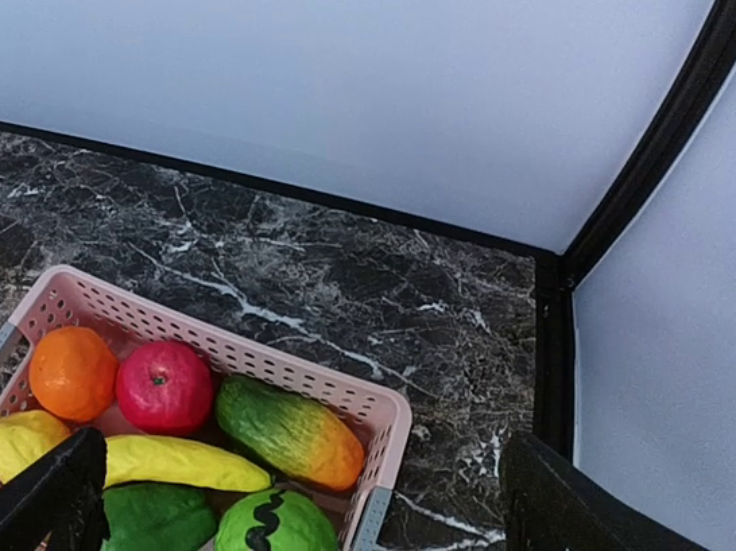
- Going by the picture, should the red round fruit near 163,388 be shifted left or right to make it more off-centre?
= left
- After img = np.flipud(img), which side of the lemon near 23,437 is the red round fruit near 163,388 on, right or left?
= right
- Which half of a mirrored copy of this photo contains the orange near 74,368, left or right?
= right
